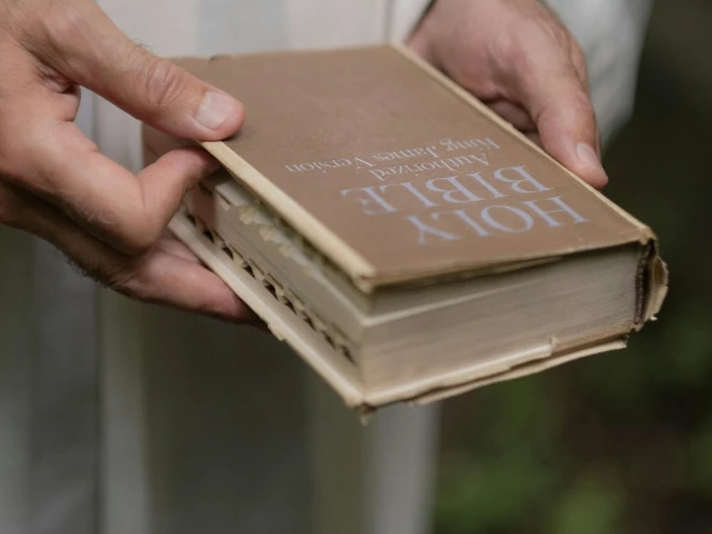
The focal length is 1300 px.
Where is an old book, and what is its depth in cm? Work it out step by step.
Location: (406, 228)
Edges: (148, 130), (638, 326)
Size in the image = √((638 − 148)² + (326 − 130)²) = 528 px
Actual size ≈ 19.5 cm
Depth = focal length × actual size ÷ size in the image = 1300 × 19.5 ÷ 528 = 48.0 cm
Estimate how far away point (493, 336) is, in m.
0.47
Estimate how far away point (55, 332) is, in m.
0.59
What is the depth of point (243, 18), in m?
0.61
